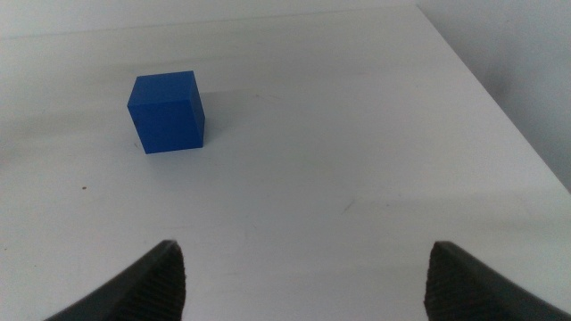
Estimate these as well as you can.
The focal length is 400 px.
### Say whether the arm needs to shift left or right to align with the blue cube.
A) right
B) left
B) left

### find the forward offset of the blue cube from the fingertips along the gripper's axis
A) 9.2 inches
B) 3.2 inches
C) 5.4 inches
A) 9.2 inches

